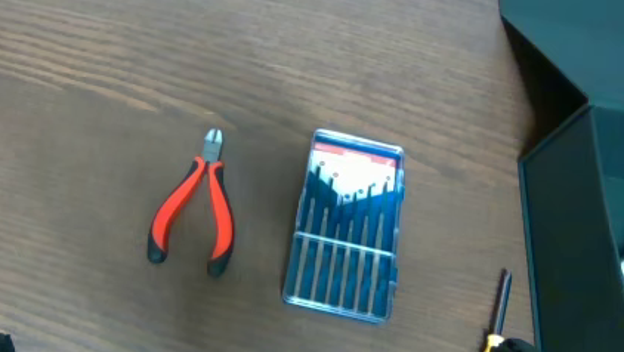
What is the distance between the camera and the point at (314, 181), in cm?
35.0 centimeters
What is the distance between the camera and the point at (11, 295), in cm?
28.0 centimeters
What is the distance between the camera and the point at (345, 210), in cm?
34.5 centimeters
